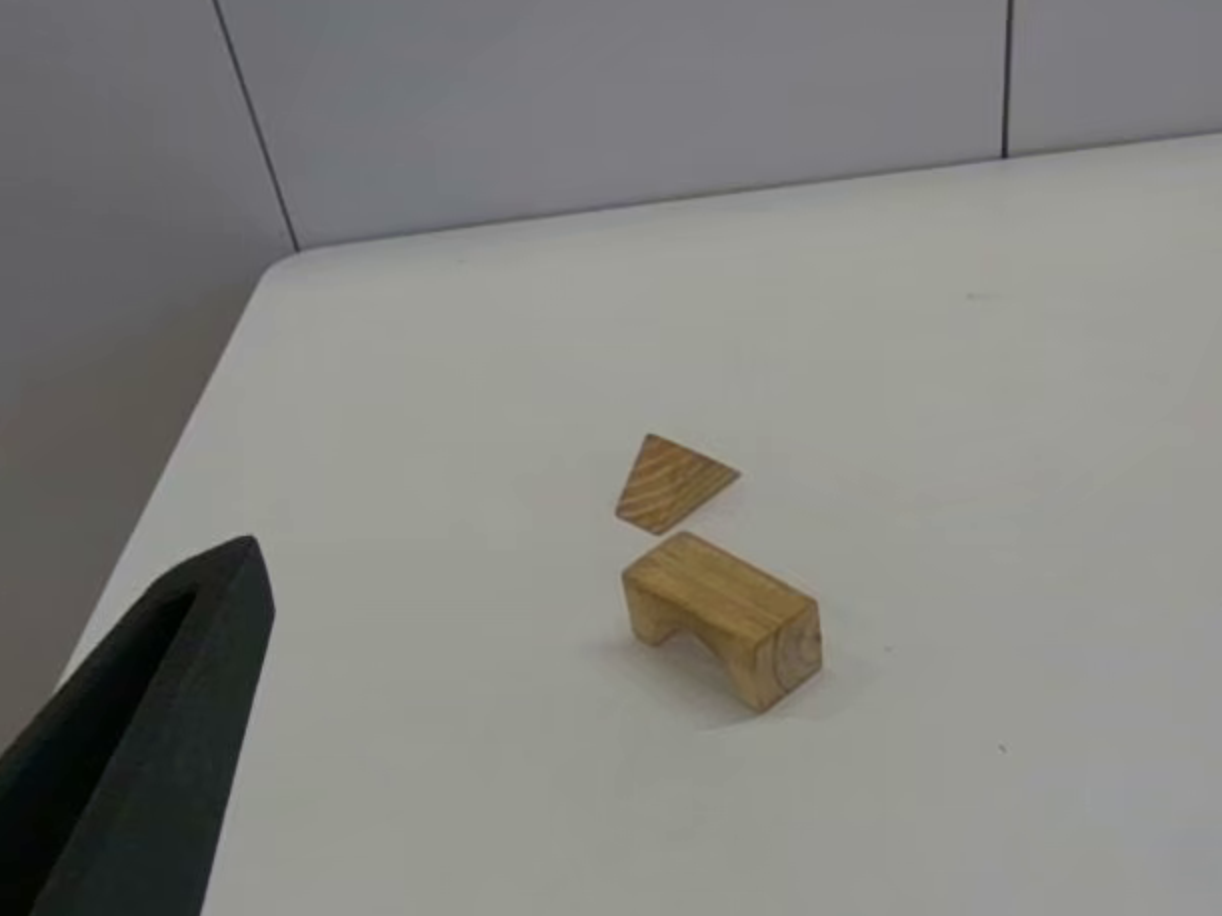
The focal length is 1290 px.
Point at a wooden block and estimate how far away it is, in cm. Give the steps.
Pixel: (701, 595)
Edges: (634, 563), (815, 673)
Span in pixels = sqrt((815 - 634)^2 + (673 - 563)^2) = 212 px
Actual span: about 6.8 cm
Distance = focal length * actual span / span in pixels = 1290 * 6.8 / 212 = 41.4 cm
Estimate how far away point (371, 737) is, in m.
0.420
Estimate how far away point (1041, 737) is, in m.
0.387
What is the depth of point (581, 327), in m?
0.614
